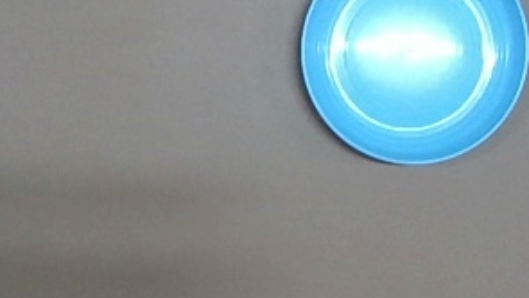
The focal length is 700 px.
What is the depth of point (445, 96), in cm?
61.7
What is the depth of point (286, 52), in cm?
62.0
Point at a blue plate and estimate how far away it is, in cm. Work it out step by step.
Pixel: (416, 35)
Edges: (302, 50), (528, 50)
Apparent size = 528 - 302 = 226 px
True size ~ 19.6 cm
Distance from the camera = focal length * true size / apparent size = 700 * 19.6 / 226 = 60.7 cm
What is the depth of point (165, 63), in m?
0.620
